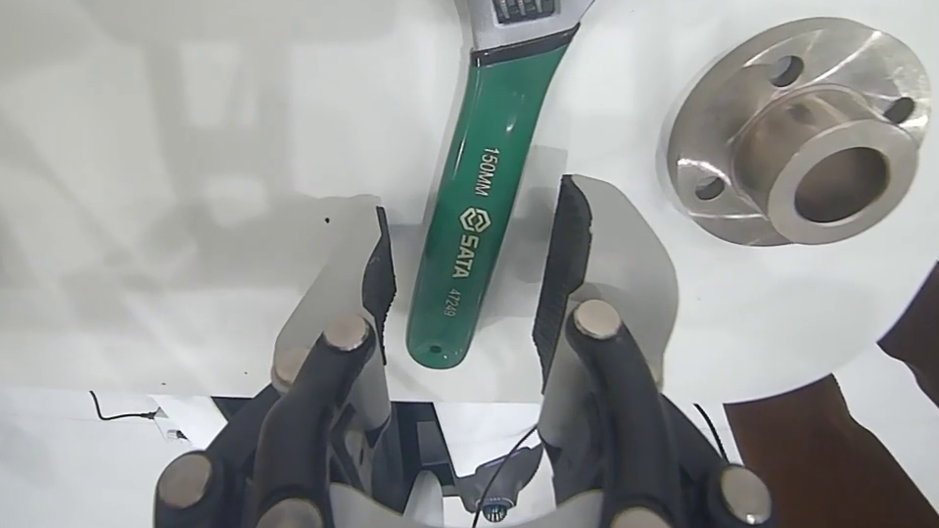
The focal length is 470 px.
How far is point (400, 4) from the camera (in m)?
0.098
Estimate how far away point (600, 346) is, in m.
0.080
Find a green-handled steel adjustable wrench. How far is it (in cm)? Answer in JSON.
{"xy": [512, 63], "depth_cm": 9.6}
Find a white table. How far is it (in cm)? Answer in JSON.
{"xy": [160, 11], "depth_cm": 10.2}
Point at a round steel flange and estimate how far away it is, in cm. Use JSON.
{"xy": [859, 57], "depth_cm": 9.0}
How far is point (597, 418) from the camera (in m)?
0.073
